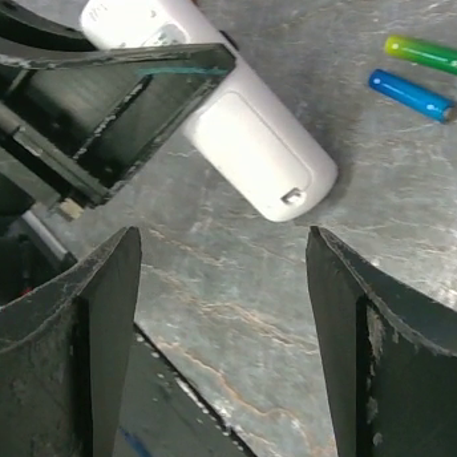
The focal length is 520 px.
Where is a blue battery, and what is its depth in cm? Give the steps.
Location: (427, 102)
Endpoints: (371, 74), (451, 114)
Span in the image = sqrt((451 - 371)**2 + (114 - 74)**2) = 89 px
Physical span ~ 4.2 cm
Distance from the camera = focal length * physical span / span in the image = 520 * 4.2 / 89 = 24.5 cm
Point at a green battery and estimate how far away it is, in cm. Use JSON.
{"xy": [412, 49], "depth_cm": 23.6}
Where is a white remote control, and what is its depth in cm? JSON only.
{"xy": [247, 134], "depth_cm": 23.9}
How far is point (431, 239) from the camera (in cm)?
22.7
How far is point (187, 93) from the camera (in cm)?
22.5
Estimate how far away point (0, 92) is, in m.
0.215
